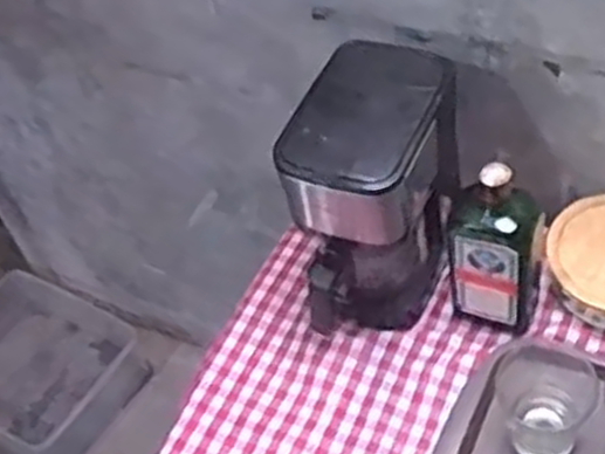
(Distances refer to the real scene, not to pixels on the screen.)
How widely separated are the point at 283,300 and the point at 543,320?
0.295 meters

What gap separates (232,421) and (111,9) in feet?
1.801

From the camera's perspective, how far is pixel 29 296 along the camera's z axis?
1.851 meters

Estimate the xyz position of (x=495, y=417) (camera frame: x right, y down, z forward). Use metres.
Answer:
(0.193, 0.189, 0.922)

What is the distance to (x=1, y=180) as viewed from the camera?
5.377 ft

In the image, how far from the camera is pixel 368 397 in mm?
979

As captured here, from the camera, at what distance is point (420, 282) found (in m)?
1.009

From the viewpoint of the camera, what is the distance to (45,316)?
1.851 m

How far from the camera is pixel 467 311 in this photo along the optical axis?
3.241ft

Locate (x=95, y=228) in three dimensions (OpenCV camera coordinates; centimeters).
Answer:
(-35.4, 0.1, 162.9)

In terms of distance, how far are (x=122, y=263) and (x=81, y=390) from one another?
0.980 feet

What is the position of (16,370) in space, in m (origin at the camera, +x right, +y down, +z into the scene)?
(-0.541, 0.270, 1.841)

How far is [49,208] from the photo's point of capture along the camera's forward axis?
1.655 m

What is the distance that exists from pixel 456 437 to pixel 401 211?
23.3 cm

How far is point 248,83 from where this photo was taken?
116.6 centimetres

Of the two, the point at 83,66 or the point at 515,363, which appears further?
the point at 83,66

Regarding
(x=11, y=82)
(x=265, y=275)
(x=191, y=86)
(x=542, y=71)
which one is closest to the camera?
(x=542, y=71)

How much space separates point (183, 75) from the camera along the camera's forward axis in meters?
1.261

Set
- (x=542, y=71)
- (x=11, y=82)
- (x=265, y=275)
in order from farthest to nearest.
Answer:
(x=11, y=82) > (x=265, y=275) > (x=542, y=71)

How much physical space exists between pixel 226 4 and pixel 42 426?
39.21 inches

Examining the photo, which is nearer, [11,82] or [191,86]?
[191,86]

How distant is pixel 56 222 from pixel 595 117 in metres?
1.036

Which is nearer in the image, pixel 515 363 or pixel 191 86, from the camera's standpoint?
pixel 515 363
